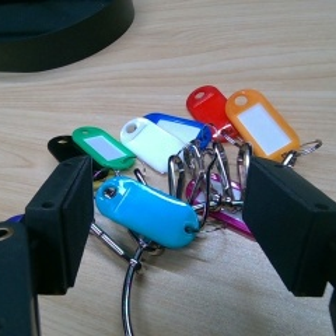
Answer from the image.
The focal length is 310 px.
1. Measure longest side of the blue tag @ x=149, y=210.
4.8 centimetres
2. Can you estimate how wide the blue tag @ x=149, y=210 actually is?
2.0 centimetres
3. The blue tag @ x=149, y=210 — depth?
13.2 centimetres
